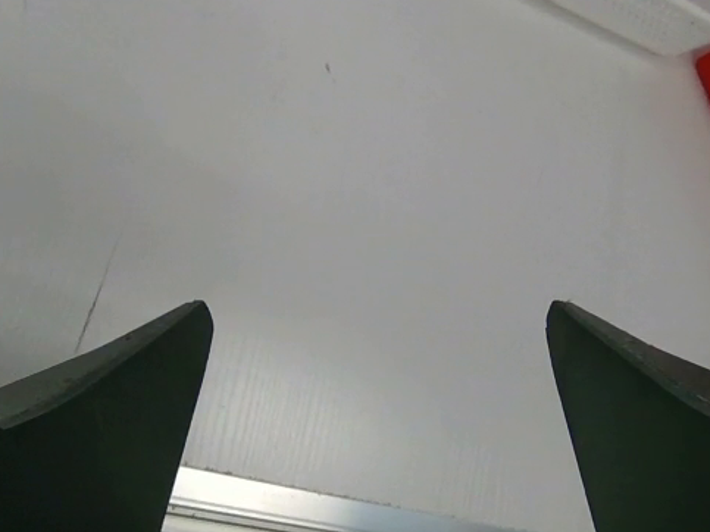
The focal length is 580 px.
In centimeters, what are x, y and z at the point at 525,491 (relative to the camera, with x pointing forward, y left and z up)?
(41.9, -12.2, -16.5)

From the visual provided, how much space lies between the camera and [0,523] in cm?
7.2

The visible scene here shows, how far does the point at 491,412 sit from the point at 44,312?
0.294 m

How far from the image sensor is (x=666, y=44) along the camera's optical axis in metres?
0.570

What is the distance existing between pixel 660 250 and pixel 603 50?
0.208m

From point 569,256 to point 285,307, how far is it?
0.258 meters

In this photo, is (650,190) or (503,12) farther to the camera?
(650,190)

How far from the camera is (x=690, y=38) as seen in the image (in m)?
0.551

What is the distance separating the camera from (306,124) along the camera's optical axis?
0.390m

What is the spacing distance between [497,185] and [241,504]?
0.973 ft

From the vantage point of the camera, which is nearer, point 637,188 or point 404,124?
point 404,124

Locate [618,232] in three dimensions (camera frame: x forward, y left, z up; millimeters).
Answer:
(516, -237, 29)

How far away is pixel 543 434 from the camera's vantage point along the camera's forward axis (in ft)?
1.425

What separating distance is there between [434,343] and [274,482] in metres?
0.141

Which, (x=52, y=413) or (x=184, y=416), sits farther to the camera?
(x=184, y=416)

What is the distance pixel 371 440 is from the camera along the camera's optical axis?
370 mm

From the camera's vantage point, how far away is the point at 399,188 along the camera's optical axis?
415 millimetres

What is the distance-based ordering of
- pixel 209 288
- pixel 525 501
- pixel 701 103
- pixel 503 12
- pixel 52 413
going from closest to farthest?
pixel 52 413
pixel 209 288
pixel 525 501
pixel 503 12
pixel 701 103

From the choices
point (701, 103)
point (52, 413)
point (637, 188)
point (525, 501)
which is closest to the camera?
point (52, 413)

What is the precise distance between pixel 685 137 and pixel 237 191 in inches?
19.78

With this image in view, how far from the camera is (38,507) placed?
3.12 inches

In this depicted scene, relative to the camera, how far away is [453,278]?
422 millimetres

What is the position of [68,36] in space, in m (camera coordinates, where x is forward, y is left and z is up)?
(0.331, 0.167, 0.133)
